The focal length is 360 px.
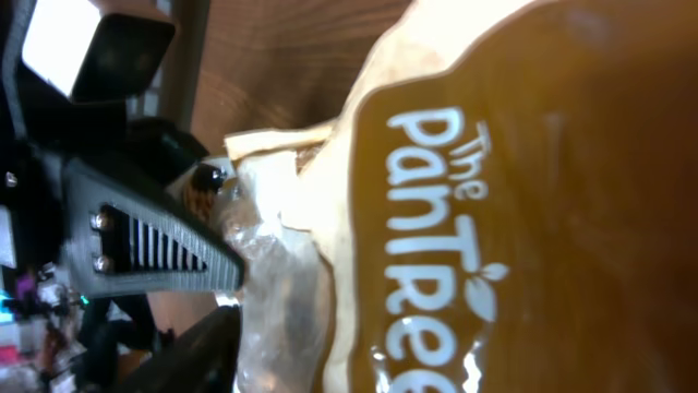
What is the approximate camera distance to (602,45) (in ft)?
0.398

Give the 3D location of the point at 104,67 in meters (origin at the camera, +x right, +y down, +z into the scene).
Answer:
(-0.098, -0.052, 0.141)

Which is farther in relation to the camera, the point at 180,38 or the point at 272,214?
the point at 180,38

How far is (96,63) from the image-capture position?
138mm

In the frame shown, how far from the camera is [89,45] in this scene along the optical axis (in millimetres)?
131

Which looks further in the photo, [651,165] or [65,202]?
[65,202]

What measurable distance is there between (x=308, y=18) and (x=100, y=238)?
20.6 centimetres

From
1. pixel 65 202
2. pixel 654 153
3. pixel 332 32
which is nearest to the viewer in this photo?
pixel 654 153

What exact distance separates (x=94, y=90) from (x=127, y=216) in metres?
0.055

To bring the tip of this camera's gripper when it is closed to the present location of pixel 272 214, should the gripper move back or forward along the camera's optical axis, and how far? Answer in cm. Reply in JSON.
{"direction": "forward", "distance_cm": 4.3}

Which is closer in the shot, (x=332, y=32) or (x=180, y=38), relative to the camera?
(x=332, y=32)

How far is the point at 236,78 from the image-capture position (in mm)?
360

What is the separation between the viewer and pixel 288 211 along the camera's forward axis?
5.18 inches

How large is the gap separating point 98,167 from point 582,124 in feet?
0.595

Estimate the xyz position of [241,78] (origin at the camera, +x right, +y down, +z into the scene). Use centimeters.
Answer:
(-10.4, -11.6, 35.0)

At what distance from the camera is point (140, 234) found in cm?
14.3

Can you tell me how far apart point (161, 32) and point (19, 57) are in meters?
0.055

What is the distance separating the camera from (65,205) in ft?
0.463

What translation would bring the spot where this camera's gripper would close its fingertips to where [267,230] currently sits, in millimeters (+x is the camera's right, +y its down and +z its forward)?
(-30, -21, 43)

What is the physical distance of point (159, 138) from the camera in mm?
188

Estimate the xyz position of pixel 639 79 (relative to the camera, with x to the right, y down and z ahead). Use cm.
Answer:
(9.6, -3.8, 11.4)

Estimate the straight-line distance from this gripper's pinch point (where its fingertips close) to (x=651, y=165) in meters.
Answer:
0.107

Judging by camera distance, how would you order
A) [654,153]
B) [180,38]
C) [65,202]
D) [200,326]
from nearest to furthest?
[200,326] → [654,153] → [65,202] → [180,38]

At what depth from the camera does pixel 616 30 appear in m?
0.119

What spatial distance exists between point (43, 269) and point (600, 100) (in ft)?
0.732

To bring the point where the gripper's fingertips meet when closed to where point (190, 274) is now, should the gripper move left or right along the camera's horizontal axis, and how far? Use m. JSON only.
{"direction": "left", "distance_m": 0.063}

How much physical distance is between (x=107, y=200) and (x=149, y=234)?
0.020m
